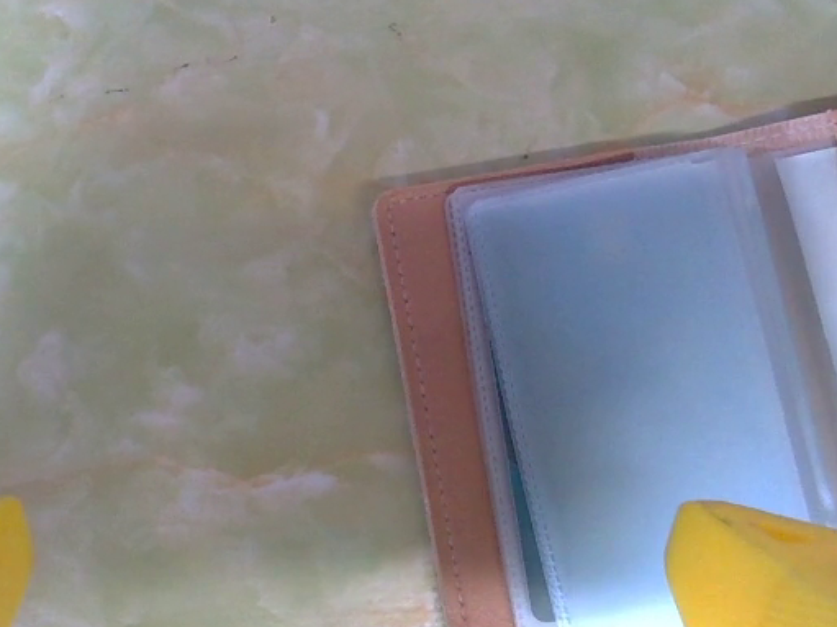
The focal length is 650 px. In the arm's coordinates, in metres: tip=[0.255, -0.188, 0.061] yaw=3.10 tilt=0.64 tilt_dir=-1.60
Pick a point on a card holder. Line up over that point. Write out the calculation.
Card holder: pixel (425, 441)
Where the gripper would land: (348, 453)
Gap right in the picture ~ 0.017 m
Gap up in the picture ~ 0.004 m
Picture right, in the arm's axes = (cos(yaw), sin(yaw)) = (cos(3.10), sin(3.10)) = (-0.999, 0.042)
Picture up, in the arm's axes = (-sin(yaw), cos(yaw)) = (-0.042, -0.999)
Move = gap right * picture right + gap up * picture up = 0.017 * (-0.999, 0.042) + 0.004 * (-0.042, -0.999) = (-0.017, -0.003) m
New position = tip + move = (0.255, -0.188) + (-0.017, -0.003) = (0.238, -0.191) m
Distance to move = sqrt((-0.017)**2 + (-0.003)**2) = 0.017 m
Already lined up (within 0.02 m)? 0.017 < 0.02, so yes
